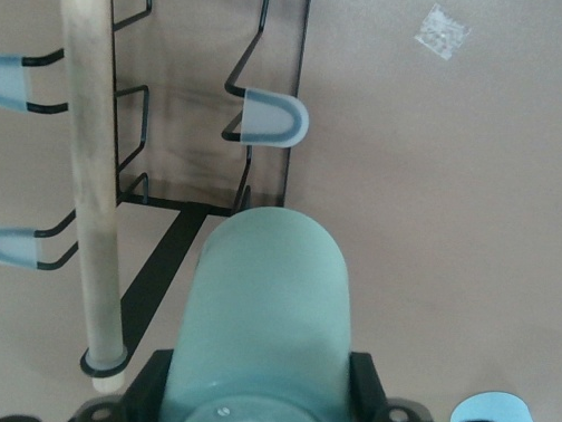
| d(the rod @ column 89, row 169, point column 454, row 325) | 0.339 metres |
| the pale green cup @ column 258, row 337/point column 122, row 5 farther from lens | point column 122, row 5 |
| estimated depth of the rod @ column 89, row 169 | 0.142 metres |
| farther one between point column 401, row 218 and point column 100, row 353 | point column 401, row 218 |
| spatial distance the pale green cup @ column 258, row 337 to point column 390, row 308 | 0.274 metres |
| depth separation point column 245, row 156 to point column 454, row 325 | 0.051 metres |
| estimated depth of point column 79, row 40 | 0.124 metres |
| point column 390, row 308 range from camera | 0.374 metres |
